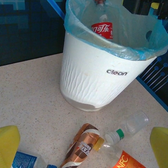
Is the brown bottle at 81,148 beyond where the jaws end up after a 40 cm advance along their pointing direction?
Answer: No.
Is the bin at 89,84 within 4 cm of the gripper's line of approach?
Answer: No.
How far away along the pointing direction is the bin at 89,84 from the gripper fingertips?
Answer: Moving straight along its axis, the tool tip reaches the level of the bin at 89,84 after 25.3 cm.
